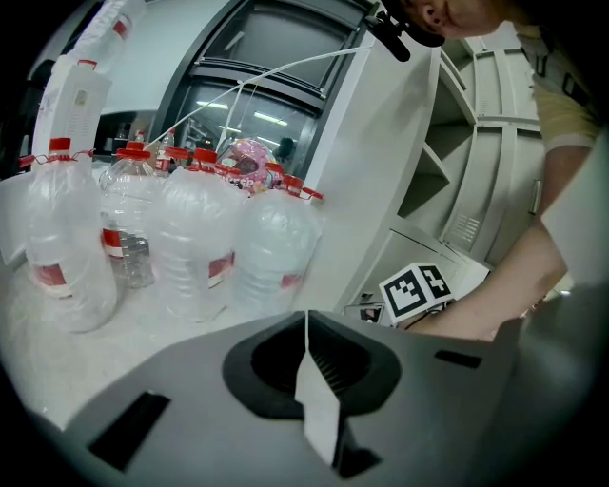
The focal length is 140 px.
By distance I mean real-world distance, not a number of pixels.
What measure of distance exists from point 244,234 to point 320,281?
0.816 feet

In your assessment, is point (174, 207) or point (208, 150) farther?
point (208, 150)

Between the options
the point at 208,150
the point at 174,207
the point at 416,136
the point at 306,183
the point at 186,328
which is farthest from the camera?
the point at 306,183

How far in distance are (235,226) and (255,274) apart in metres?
0.147

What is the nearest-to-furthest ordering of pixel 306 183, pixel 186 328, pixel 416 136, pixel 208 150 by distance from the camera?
pixel 416 136, pixel 208 150, pixel 186 328, pixel 306 183

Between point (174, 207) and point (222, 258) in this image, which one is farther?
point (222, 258)

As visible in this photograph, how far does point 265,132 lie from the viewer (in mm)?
816

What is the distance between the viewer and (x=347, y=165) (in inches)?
15.07

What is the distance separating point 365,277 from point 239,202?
1.163ft

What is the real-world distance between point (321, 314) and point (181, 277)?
399 millimetres

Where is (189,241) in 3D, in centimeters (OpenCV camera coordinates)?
(-27.0, -0.4, 28.4)

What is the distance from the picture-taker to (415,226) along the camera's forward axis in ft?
0.884

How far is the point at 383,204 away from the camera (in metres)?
0.243

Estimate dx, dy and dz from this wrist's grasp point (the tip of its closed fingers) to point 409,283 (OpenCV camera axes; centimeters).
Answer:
(14.0, 0.5, 6.2)

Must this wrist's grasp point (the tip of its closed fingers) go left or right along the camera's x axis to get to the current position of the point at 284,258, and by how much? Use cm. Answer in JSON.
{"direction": "left", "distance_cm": 6.2}

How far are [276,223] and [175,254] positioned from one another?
0.265m

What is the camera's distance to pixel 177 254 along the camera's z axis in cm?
27.9

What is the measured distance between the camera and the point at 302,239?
38.5 cm

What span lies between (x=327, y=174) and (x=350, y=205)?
0.763ft

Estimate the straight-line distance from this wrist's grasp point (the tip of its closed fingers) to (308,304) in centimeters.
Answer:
33.5

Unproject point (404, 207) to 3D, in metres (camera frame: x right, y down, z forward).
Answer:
(0.385, -0.136, 0.480)

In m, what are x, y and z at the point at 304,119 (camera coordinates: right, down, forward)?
(-0.005, -0.835, 0.791)

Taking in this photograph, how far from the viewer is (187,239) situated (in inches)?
11.02

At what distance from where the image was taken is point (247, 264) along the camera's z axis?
397 millimetres

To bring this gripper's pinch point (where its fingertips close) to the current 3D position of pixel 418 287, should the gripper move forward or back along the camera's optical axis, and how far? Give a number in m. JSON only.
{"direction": "forward", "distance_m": 0.051}

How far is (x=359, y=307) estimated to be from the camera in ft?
0.833
